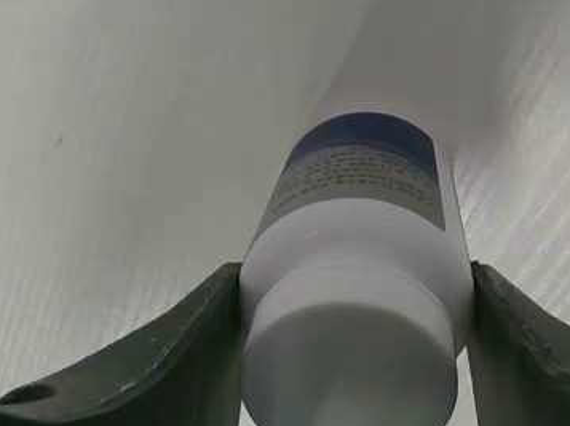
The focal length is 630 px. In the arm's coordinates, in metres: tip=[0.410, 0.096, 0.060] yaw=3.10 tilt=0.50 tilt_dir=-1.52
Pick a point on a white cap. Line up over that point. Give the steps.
White cap: at (350, 385)
Spot straight below the gripper: (358, 276)
Offset right in the picture ≈ 0.001 m
Offset up in the picture ≈ 0.001 m
Picture right, in the arm's axes = (cos(yaw), sin(yaw)) = (cos(3.10), sin(3.10)) = (-0.999, 0.042)
Picture up, in the arm's axes = (-sin(yaw), cos(yaw)) = (-0.042, -0.999)
Move = offset right · picture right + offset up · picture up = 0.001 · (-0.999, 0.042) + 0.001 · (-0.042, -0.999) = (-0.001, -0.001) m
New position = tip + move = (0.410, 0.096) + (-0.001, -0.001) = (0.409, 0.095) m
Length of the move = √((-0.001)² + (-0.001)²) = 0.001 m
Lined up before the move (within 0.02 m)? 0.001 < 0.02, so yes
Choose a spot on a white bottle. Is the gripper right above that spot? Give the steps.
White bottle: at (358, 281)
Spot straight below the gripper: (358, 276)
Offset right in the picture ≈ 0.002 m
Offset up in the picture ≈ 0.020 m
Picture right, in the arm's axes = (cos(yaw), sin(yaw)) = (cos(3.10), sin(3.10)) = (-0.999, 0.042)
Picture up, in the arm's axes = (-sin(yaw), cos(yaw)) = (-0.042, -0.999)
Move = offset right · picture right + offset up · picture up = 0.002 · (-0.999, 0.042) + 0.020 · (-0.042, -0.999) = (-0.003, -0.020) m
New position = tip + move = (0.410, 0.096) + (-0.003, -0.020) = (0.407, 0.076) m
Length of the move = √((-0.003)² + (-0.020)²) = 0.02022 m
Lined up (within 0.02 m)? 0.02022 ≥ 0.02, so no
